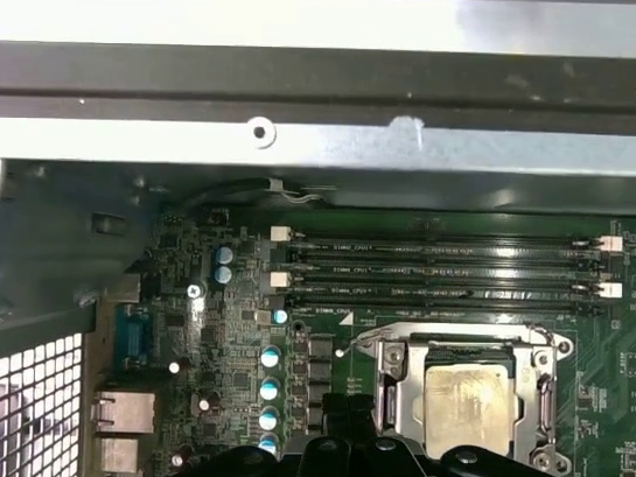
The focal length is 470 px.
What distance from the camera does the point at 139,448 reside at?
0.19 m

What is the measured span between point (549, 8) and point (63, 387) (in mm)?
298

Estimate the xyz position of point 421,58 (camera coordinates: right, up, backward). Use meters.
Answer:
(0.016, 0.028, -0.071)

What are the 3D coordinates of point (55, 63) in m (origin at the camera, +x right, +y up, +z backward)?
(-0.041, 0.028, -0.072)

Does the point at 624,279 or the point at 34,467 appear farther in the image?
the point at 624,279

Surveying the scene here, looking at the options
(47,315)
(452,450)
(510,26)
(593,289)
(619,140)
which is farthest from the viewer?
(510,26)

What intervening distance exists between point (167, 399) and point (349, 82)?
189 millimetres

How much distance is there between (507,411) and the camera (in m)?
0.21

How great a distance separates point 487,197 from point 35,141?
0.16m

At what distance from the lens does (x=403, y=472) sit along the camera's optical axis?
0.330 feet

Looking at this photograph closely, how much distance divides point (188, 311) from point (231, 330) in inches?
0.88

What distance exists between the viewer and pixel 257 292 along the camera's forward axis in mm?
220

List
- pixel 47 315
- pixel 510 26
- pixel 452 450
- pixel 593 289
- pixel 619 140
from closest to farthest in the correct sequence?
pixel 619 140 < pixel 452 450 < pixel 47 315 < pixel 593 289 < pixel 510 26

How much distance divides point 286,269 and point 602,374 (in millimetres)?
159

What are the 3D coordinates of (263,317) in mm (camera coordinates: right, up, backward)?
(-26, -37, -217)

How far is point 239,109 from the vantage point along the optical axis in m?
0.07

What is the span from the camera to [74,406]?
178 millimetres

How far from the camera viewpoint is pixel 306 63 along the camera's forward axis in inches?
2.81

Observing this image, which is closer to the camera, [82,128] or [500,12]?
[82,128]

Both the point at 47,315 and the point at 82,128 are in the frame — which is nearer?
the point at 82,128

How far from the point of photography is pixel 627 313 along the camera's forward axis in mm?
220

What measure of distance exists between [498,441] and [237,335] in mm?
129

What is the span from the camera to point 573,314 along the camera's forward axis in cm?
21.8
